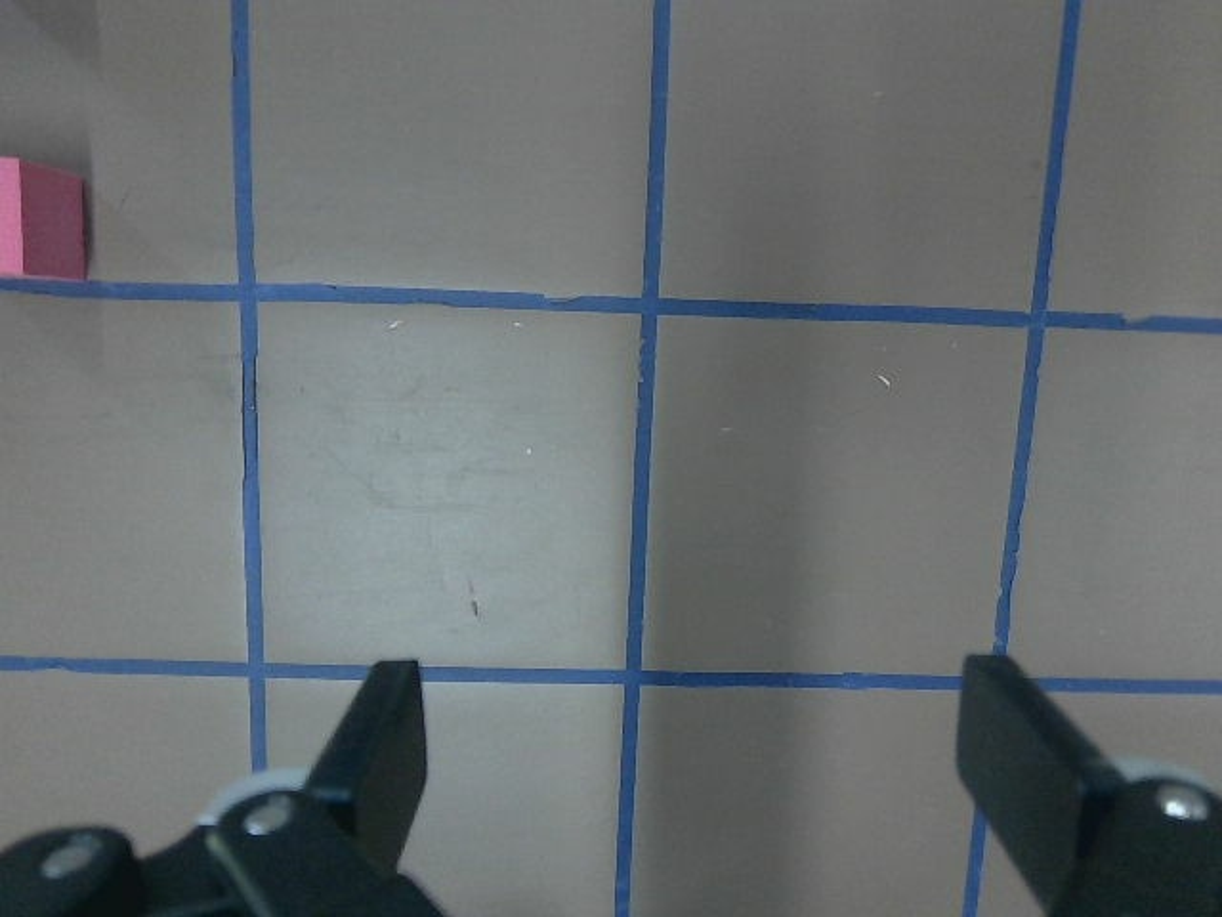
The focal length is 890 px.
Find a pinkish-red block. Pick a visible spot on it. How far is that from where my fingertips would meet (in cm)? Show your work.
Where the fingertips would meet: pixel (690, 672), depth ≈ 15.9 cm
Pinkish-red block: pixel (39, 214), depth ≈ 48.0 cm
Forward = object depth - fingertip depth = 48.0 - 15.9 = 32.1 cm
Right of the fingertips ≈ -32.9 cm
Down from the fingertips ≈ -16.8 cm
Straight-line distance = √(forward² + right² + down²) = √(32.1² + (-32.9)² + (-16.8)²) = 48.9 cm
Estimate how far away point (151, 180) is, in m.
0.520
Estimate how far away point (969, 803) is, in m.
0.602
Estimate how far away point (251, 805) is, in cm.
9.9
